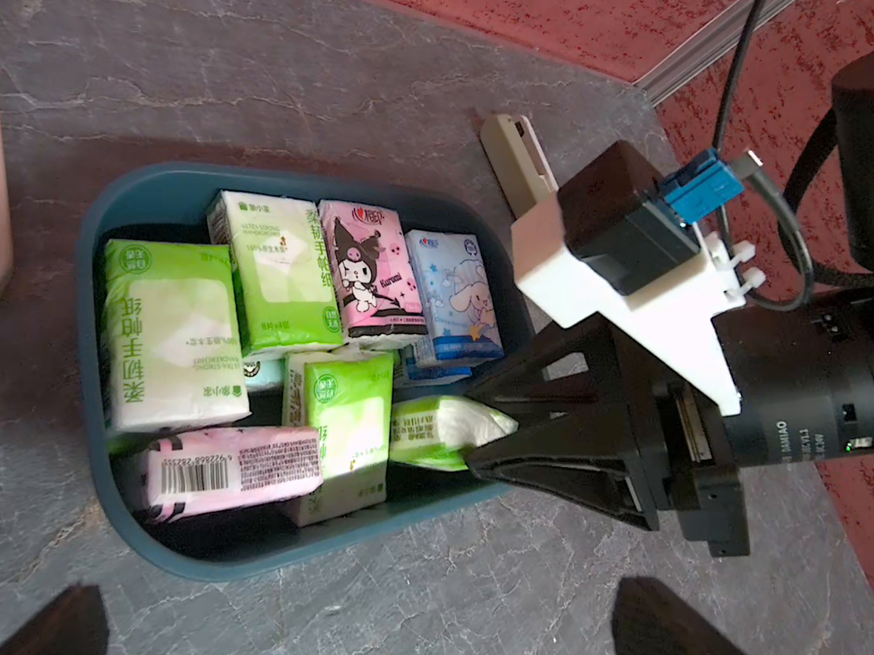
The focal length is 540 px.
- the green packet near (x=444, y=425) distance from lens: 25.4 cm
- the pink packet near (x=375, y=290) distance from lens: 28.1 cm
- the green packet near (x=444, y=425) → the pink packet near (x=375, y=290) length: 7.3 cm
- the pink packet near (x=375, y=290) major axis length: 7.5 cm
